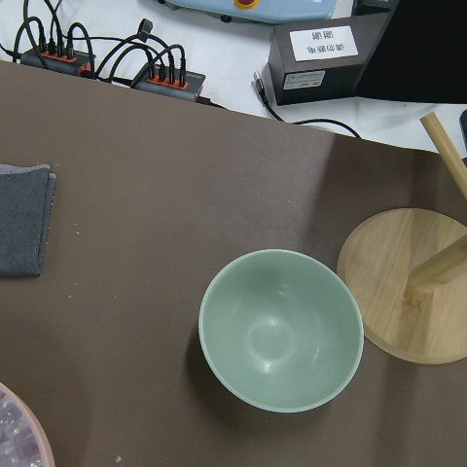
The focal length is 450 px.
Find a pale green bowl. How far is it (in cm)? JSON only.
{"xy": [281, 333], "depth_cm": 41.4}
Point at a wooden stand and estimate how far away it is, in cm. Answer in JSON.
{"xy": [411, 262], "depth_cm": 43.0}
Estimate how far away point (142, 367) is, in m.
0.42
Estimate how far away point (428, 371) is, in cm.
40.5
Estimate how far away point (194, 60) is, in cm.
67.3
